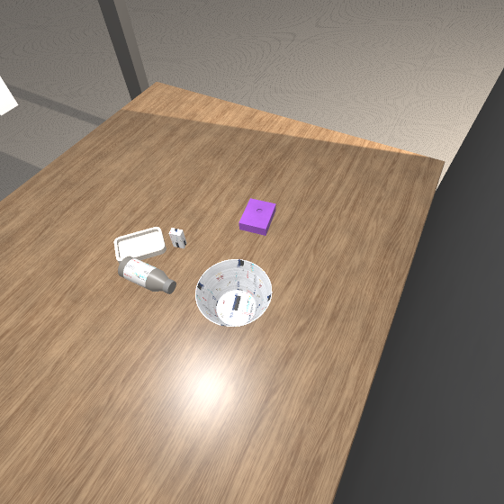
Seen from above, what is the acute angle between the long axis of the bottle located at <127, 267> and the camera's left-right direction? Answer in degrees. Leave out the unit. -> 27
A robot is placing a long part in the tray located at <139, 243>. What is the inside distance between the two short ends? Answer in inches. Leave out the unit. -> 4
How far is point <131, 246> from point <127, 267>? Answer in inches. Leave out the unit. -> 4
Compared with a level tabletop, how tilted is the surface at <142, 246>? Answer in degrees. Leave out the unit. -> 1
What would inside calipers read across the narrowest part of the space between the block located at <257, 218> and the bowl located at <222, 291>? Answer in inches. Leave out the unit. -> 5
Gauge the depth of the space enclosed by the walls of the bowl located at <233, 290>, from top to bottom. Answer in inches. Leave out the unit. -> 3
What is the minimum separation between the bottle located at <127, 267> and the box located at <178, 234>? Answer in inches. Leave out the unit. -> 3
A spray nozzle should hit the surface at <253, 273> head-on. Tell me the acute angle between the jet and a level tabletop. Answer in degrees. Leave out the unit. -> 24
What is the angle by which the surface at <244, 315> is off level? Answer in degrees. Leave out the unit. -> 1
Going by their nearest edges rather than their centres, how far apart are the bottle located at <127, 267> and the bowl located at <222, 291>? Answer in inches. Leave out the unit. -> 3
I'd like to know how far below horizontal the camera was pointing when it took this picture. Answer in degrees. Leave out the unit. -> 54
